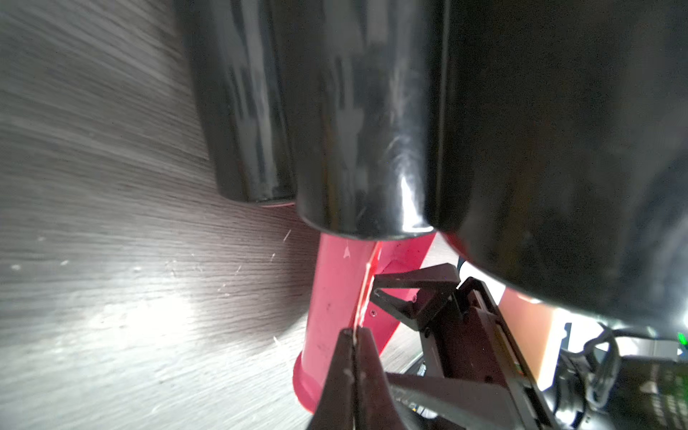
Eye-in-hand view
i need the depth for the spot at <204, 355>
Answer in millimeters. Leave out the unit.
141
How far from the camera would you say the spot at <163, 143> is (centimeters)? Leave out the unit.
10.8
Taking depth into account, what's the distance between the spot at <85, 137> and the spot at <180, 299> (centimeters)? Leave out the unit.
7.9
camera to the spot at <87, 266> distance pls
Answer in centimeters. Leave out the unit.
9.5
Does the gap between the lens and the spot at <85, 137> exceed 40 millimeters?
Yes
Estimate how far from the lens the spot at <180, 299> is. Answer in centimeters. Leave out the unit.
12.5
